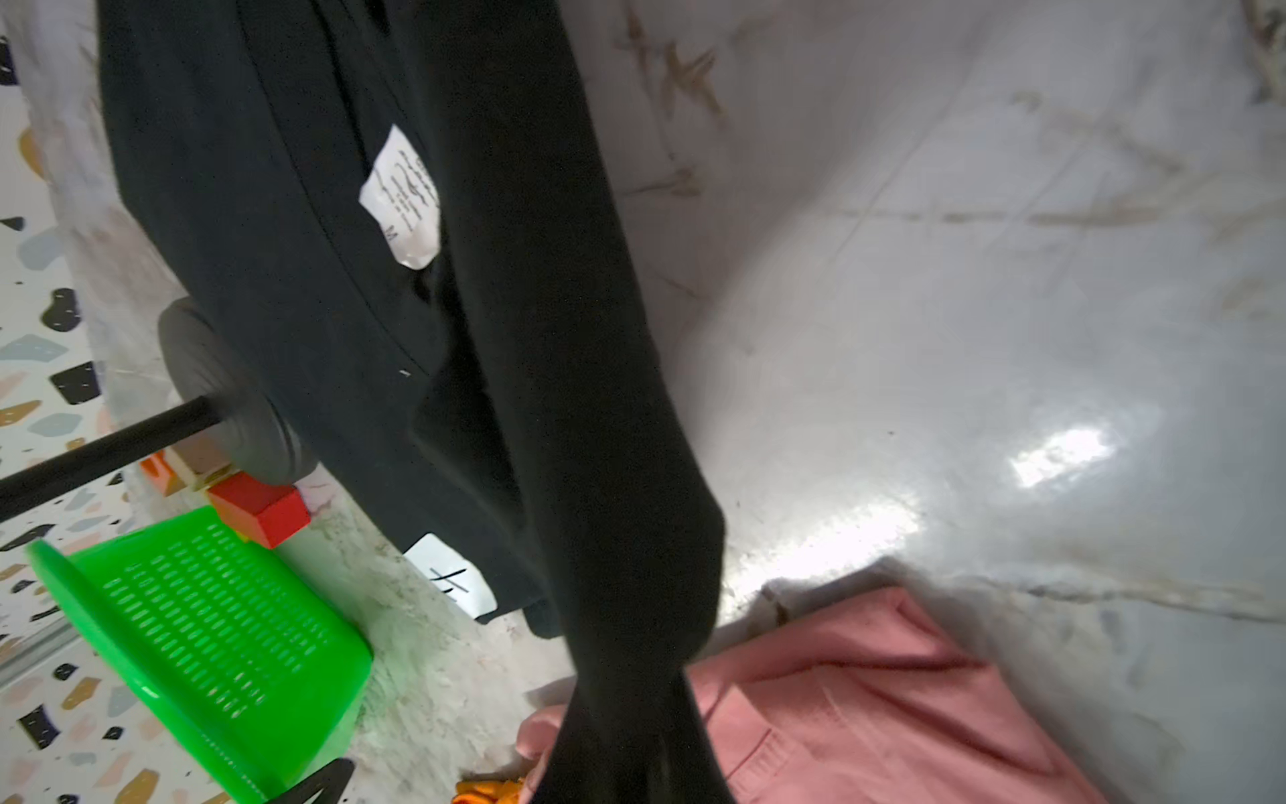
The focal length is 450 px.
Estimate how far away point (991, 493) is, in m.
0.113
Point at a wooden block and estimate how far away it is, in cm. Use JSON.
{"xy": [198, 461], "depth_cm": 30.5}
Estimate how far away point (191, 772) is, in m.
0.705
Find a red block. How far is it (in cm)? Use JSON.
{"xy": [265, 512], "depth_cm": 29.1}
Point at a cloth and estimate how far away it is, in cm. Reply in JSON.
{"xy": [850, 707], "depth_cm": 13.2}
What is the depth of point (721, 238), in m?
0.115
